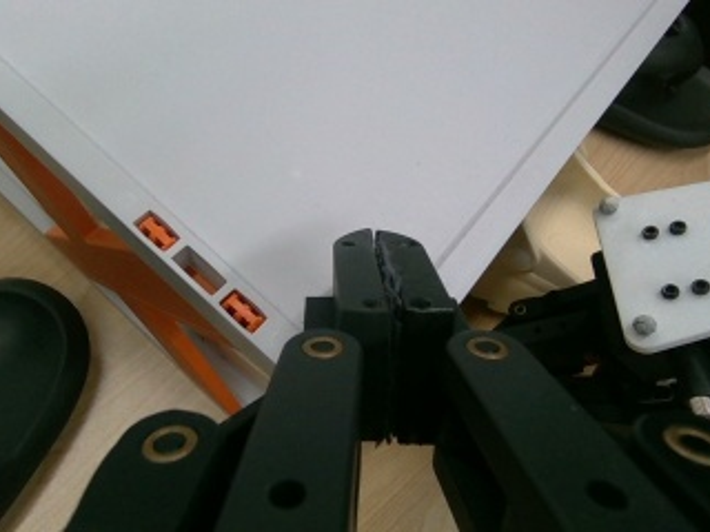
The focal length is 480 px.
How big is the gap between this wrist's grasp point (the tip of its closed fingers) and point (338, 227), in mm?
15

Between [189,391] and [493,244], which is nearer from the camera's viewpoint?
[493,244]

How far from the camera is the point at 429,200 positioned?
0.127m

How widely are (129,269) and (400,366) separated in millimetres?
106

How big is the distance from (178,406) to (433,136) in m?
0.194

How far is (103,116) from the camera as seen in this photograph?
0.375 ft

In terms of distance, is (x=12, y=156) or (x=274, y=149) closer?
(x=274, y=149)

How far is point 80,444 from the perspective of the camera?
230 millimetres

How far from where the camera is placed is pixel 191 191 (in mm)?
112

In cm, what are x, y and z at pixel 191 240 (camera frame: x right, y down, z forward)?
(-3.7, -0.6, 10.6)

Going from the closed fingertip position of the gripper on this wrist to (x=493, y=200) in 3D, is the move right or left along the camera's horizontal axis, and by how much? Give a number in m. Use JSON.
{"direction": "right", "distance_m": 0.034}

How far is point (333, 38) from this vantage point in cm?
14.1

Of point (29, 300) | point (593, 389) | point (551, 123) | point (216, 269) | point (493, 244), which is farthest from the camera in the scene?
point (29, 300)

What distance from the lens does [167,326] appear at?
19.8 centimetres

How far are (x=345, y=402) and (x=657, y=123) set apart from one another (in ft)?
1.406

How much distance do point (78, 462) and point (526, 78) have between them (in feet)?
0.837

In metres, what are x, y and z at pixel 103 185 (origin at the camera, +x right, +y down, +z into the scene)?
(-0.057, -0.018, 0.106)

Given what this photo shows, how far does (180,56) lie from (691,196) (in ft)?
0.521

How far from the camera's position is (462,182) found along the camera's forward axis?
0.432 feet

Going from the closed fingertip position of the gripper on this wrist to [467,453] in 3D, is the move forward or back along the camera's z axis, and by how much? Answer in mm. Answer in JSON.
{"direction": "back", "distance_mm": 36}

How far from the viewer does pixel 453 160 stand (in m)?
0.134

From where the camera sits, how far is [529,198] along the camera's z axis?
0.133m

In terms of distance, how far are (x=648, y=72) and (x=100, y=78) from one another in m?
0.423

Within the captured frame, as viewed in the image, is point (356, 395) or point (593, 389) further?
point (593, 389)

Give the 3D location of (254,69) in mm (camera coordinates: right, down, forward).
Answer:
(-28, -54, 130)

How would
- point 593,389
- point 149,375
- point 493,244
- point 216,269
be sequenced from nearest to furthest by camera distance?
point 216,269, point 493,244, point 593,389, point 149,375

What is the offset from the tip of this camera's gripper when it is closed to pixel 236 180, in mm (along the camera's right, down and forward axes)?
(-32, -23, 4)
